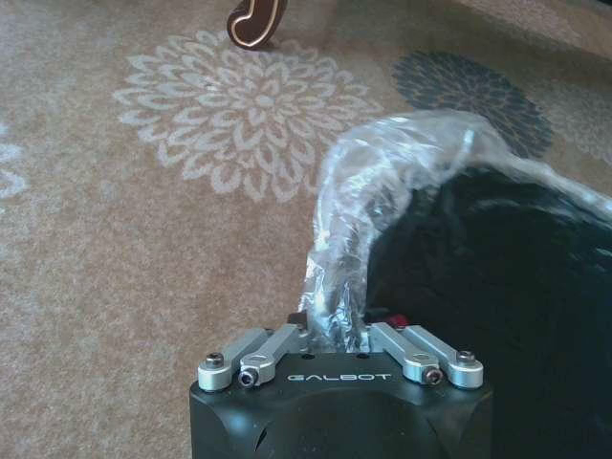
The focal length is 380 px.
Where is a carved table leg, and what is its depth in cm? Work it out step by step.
Location: (255, 22)
Opposite edges: (227, 25), (277, 25)
Size in the image = 277 - 227 = 50 px
Real size ≈ 9.6 cm
Distance from the camera = focal length · real size / size in the image = 380 · 9.6 / 50 = 73.0 cm
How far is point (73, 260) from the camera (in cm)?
40.9
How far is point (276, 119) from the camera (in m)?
0.629
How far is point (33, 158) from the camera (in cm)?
46.9
